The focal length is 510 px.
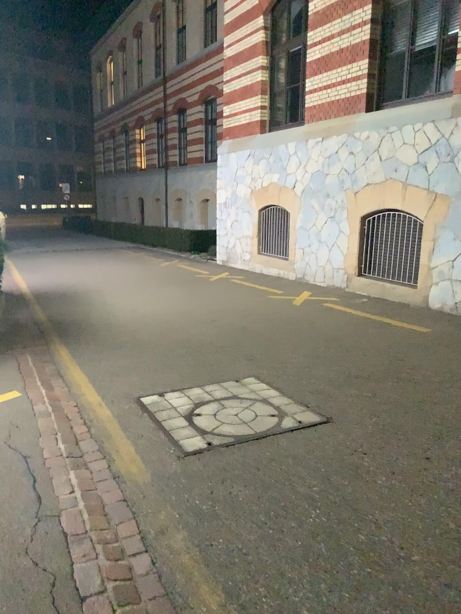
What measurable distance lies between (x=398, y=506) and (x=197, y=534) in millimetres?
1018

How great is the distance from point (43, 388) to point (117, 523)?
6.79 feet

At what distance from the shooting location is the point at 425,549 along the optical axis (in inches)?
89.0

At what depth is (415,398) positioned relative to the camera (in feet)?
13.0

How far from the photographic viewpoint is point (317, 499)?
8.69 ft

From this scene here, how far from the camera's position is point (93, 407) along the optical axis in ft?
12.7

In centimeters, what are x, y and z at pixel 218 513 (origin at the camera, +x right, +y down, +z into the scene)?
(-5, 105, 254)

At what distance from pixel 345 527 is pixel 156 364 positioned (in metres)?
2.70

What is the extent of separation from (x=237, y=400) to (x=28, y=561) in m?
2.01

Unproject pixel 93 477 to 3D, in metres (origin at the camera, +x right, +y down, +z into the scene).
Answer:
(-0.75, 0.98, 2.84)

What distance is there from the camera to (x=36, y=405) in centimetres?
385

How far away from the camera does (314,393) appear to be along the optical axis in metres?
4.07

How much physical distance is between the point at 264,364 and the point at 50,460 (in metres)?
2.25

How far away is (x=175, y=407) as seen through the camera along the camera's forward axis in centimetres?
382

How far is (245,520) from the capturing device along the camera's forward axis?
2480mm

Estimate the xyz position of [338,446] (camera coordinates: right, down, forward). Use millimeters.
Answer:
(681, 912, 3207)

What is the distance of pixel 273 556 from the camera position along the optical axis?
2234mm
